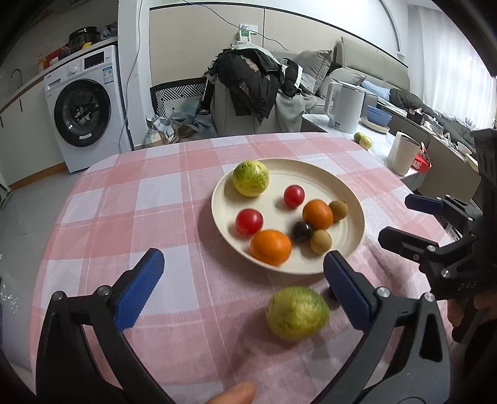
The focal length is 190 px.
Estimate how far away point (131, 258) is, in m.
0.186
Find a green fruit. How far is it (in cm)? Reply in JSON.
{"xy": [297, 312], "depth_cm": 11.5}
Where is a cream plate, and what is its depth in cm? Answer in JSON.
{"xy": [347, 248], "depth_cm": 19.1}
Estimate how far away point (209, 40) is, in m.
1.253
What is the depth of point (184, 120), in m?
1.375
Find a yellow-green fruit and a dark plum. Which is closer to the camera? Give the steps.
Yellow-green fruit: pixel (250, 178), depth ≈ 23.6 cm
Dark plum: pixel (301, 231), depth ≈ 19.9 cm
Depths: 19.9 < 23.6
Answer: dark plum
